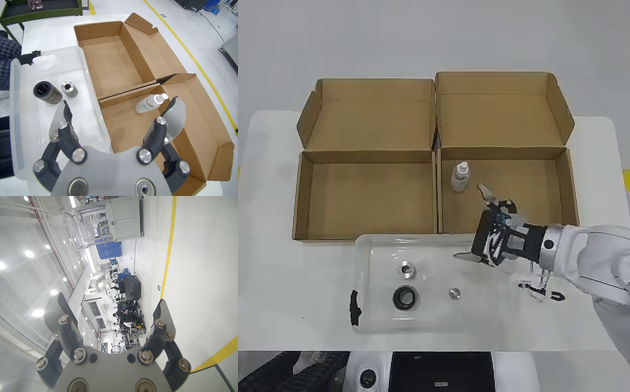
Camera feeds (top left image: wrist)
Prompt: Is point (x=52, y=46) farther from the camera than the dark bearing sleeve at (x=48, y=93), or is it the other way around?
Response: point (x=52, y=46)

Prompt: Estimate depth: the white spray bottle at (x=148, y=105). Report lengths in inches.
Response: 9.4 inches

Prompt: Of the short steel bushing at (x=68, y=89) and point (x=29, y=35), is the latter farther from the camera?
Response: yes

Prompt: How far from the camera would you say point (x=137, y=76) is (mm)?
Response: 373 millimetres

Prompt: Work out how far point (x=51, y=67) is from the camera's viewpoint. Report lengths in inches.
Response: 11.7 inches

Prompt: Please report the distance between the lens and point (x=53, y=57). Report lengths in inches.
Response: 10.5 inches

